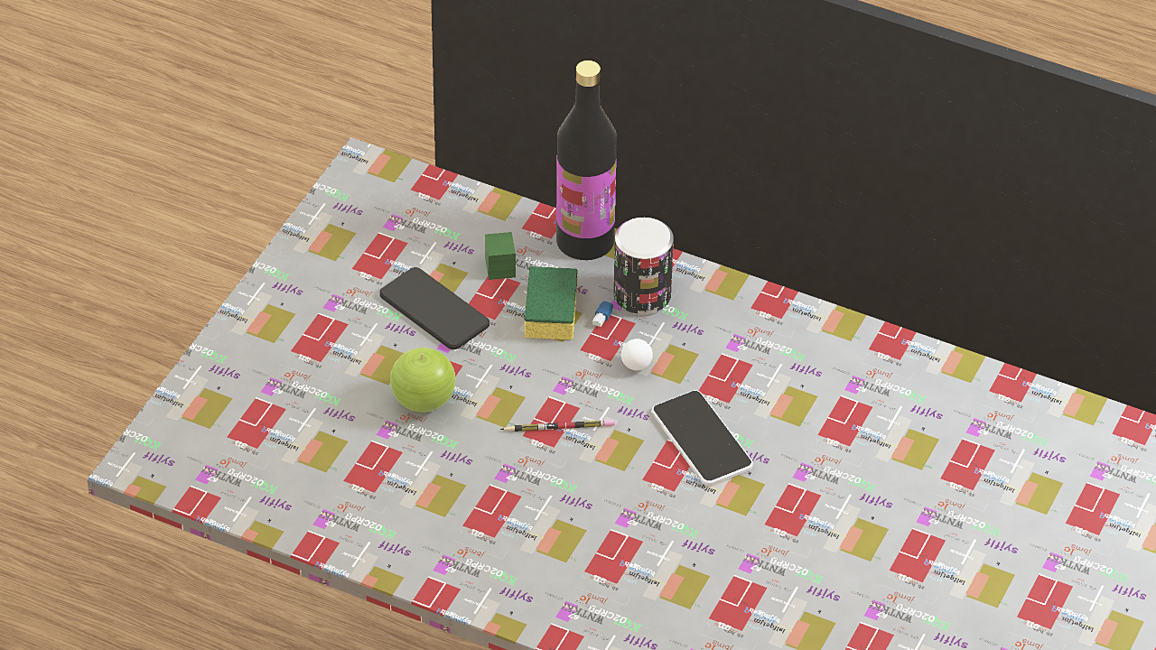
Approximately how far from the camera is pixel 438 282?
4808 mm

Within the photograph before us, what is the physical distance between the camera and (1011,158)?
4.852 metres

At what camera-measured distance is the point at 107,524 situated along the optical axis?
554.1cm

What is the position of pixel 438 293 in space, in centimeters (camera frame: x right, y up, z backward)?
(-17.9, 4.0, -479.2)

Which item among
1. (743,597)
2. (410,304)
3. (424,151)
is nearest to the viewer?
(743,597)

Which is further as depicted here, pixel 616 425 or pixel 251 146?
pixel 251 146

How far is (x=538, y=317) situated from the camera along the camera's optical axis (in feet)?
15.507

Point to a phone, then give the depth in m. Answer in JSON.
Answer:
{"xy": [702, 438], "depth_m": 4.623}

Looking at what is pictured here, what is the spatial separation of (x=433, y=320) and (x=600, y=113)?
341 millimetres

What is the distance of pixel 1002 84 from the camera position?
4772mm

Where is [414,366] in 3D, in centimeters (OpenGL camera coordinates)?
(-20.3, -5.1, -461.5)

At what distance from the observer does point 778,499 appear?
179.74 inches

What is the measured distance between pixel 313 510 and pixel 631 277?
51.8 cm

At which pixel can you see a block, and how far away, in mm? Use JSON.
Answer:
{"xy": [499, 255], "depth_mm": 4793}

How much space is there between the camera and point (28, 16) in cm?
632.7

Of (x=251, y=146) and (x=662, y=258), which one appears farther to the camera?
(x=251, y=146)

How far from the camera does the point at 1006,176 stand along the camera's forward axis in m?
4.877

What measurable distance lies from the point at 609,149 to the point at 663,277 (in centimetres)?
17.7

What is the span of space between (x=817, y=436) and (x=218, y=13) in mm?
2038
